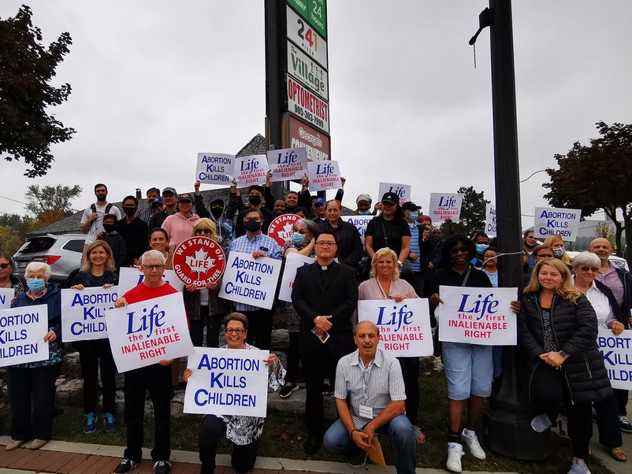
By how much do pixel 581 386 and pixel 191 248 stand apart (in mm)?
4042

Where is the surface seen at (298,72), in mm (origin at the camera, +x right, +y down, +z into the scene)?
(-456, -3861, 9945)

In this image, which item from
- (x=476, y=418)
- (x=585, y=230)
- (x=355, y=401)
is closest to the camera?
(x=355, y=401)

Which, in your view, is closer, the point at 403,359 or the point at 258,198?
the point at 403,359

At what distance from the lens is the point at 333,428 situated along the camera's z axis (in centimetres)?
388

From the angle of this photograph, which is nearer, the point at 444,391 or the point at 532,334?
the point at 532,334

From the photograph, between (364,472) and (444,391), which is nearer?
(364,472)

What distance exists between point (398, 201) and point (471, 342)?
2071mm

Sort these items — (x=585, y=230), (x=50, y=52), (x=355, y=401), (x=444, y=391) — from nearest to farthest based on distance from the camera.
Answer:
(x=355, y=401), (x=444, y=391), (x=50, y=52), (x=585, y=230)

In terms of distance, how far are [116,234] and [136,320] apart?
2.45 m

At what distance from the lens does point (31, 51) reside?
58.9 ft

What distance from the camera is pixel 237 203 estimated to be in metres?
6.82

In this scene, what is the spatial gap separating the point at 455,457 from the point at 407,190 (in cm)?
668

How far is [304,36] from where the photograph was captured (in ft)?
34.0

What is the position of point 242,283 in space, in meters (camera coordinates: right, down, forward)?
(-0.88, 0.54, 4.94)

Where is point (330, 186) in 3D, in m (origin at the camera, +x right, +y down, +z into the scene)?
(0.26, -1.05, 8.83)

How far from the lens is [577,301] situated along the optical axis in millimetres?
4115

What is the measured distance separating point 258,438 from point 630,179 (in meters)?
29.9

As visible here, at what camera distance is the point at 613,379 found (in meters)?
4.45

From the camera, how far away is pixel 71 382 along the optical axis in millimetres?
5424

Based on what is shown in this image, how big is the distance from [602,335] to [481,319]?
1265 millimetres

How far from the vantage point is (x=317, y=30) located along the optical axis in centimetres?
1102

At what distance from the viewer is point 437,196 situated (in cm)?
1151
